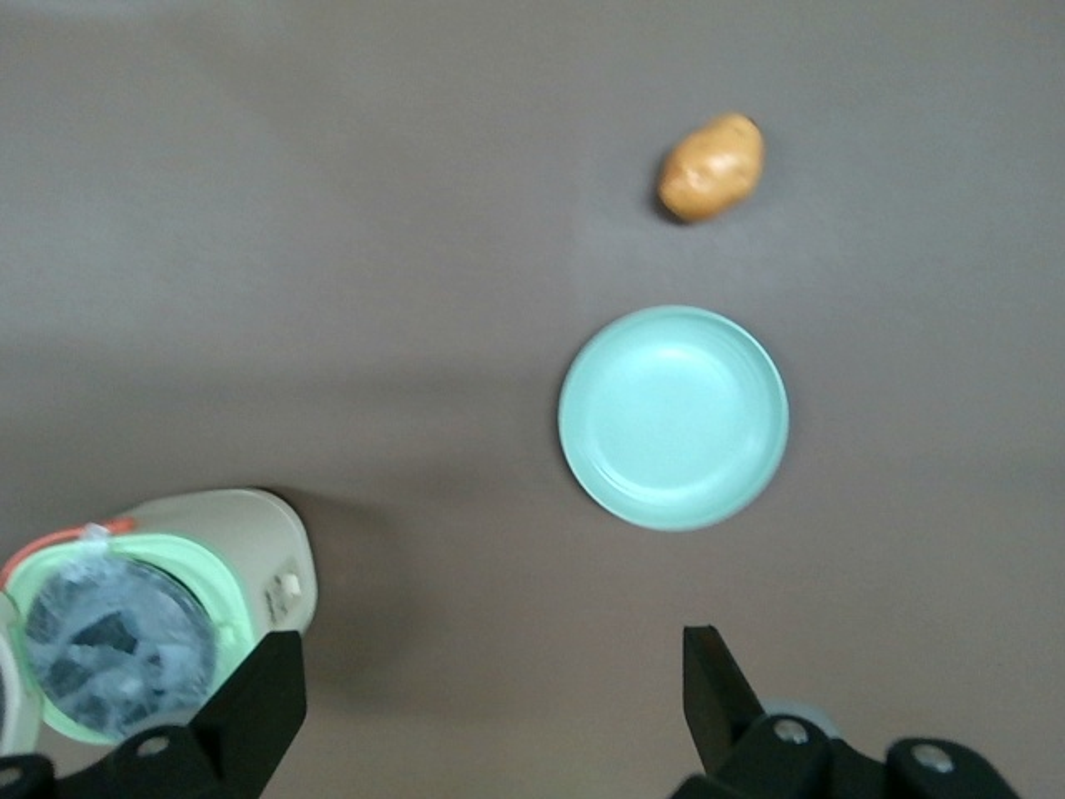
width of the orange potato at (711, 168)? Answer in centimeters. 9.2cm
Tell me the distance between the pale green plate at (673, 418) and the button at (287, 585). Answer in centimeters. 36.5cm
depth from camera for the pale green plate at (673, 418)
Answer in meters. 0.578m
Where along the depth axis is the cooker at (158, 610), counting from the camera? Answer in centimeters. 44.6cm
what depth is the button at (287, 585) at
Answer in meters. 0.542m
